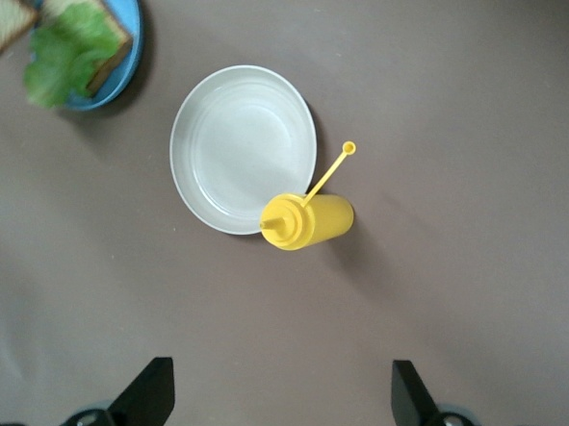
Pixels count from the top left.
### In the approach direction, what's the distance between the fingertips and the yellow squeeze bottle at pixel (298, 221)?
13.2cm

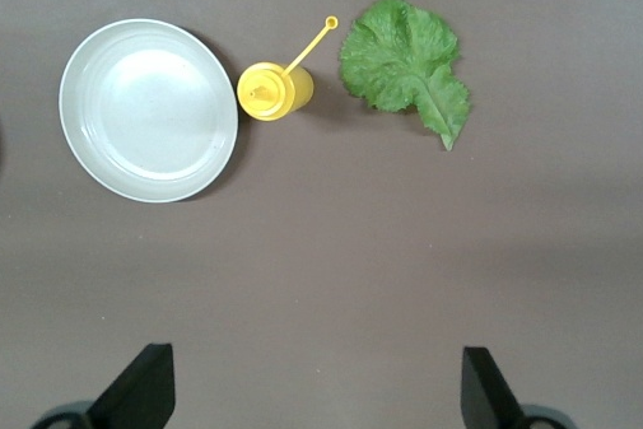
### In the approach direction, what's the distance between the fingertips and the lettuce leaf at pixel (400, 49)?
36.9cm

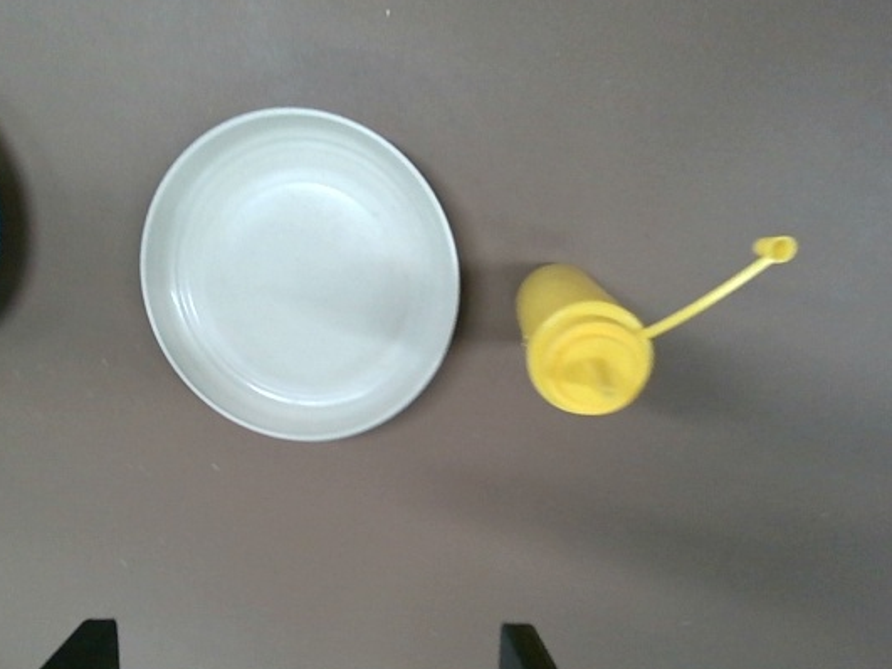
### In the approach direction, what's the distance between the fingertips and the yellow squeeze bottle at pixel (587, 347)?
9.3cm

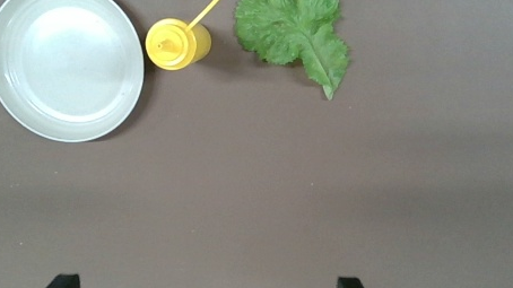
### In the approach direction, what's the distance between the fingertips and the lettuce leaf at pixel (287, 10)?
36.9cm

